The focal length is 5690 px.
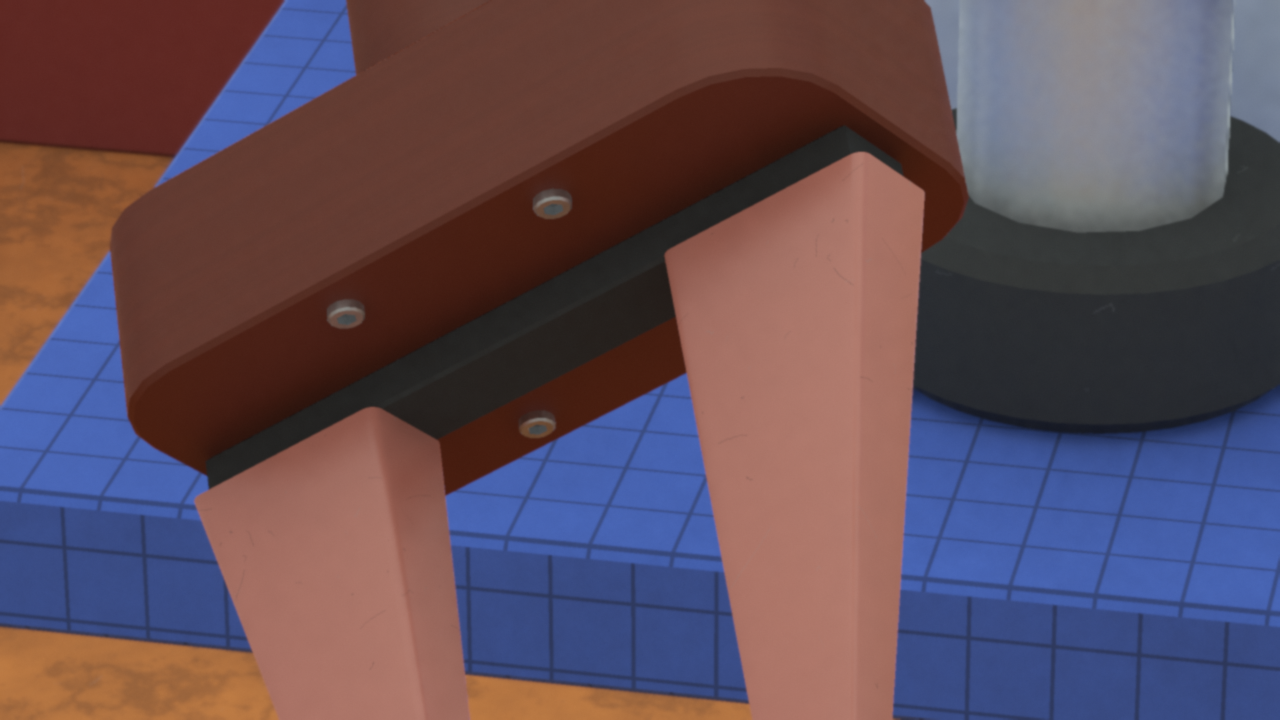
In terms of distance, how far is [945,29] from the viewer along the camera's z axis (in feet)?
3.929

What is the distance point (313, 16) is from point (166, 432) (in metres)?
0.504

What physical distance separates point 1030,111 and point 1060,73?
0.010 meters

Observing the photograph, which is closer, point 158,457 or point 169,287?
point 169,287

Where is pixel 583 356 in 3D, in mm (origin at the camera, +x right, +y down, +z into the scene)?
(-7, 0, 745)

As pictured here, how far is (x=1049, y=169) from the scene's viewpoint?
1.067 meters

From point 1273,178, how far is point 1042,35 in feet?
0.211

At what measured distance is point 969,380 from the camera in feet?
3.516

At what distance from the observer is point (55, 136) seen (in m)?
3.334

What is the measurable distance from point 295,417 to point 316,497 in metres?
0.014

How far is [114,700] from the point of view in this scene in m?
2.755

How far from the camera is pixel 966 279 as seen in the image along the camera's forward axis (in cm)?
106.3

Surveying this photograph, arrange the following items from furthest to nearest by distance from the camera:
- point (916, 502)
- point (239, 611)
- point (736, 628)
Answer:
point (916, 502) → point (239, 611) → point (736, 628)

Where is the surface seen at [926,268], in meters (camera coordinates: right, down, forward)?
(0.054, -0.017, 1.069)

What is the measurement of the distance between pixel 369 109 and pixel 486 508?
1.024ft

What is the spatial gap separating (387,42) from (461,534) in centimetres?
29.4

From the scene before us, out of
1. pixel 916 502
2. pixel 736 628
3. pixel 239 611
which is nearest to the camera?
pixel 736 628

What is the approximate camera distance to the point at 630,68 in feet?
2.344

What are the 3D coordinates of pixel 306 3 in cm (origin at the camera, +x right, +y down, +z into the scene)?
(-7.4, -7.9, 126.2)

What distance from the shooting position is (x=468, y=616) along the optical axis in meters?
1.044

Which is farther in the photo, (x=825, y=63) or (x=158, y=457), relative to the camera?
(x=158, y=457)

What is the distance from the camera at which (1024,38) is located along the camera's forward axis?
3.469 ft

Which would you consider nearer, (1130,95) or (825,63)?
(825,63)
